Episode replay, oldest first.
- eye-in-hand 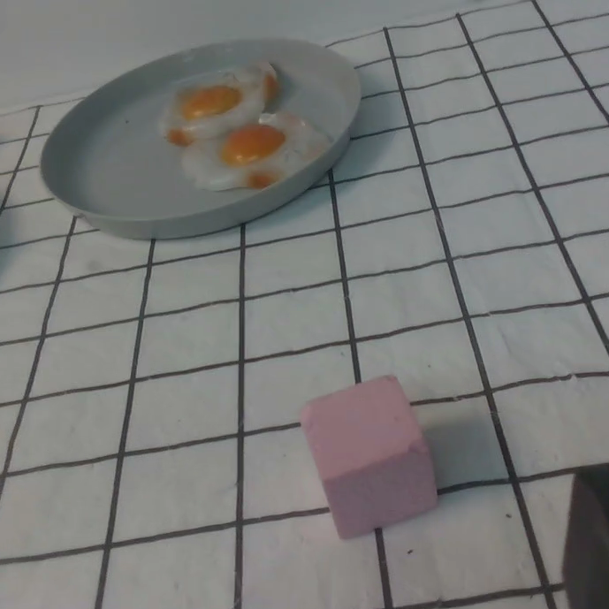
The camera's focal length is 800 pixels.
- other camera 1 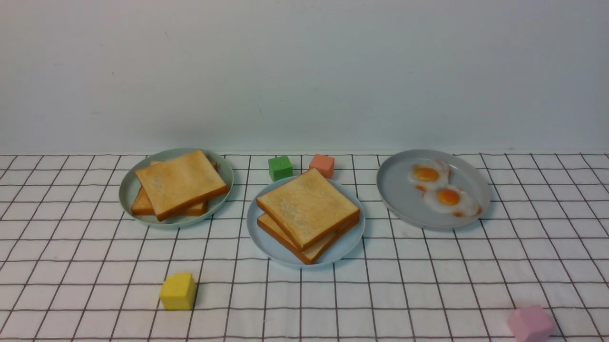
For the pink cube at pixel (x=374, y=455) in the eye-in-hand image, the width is 0.034 m.
